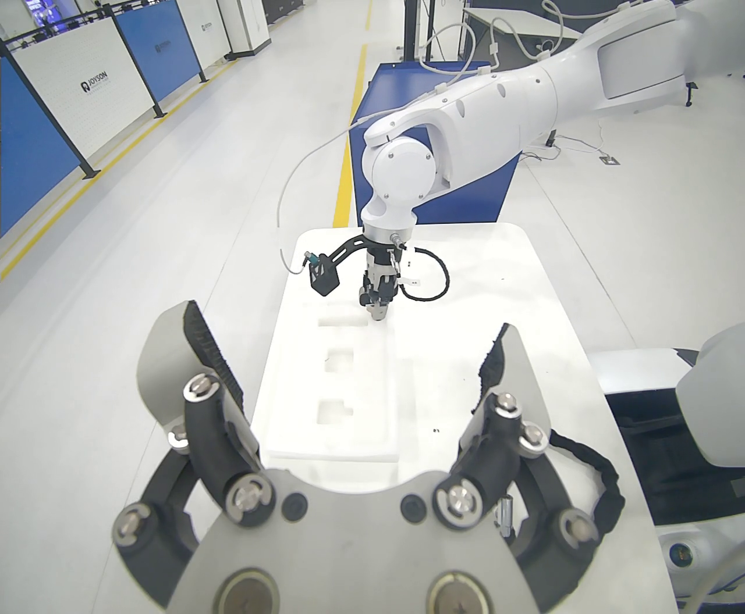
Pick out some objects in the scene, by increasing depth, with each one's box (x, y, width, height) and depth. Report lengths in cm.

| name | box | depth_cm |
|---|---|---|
| small metal cylinder | [499, 495, 14, 44] | 33.9 |
| white desk | [253, 223, 424, 391] | 45.4 |
| white foam tray | [264, 298, 135, 164] | 45.6 |
| blue table | [349, 62, 170, 164] | 87.6 |
| white desk | [464, 8, 117, 32] | 184.0 |
| white partition panel | [13, 19, 140, 137] | 240.1 |
| blue partition panel | [116, 0, 84, 101] | 312.3 |
| white partition panel | [178, 0, 52, 69] | 395.1 |

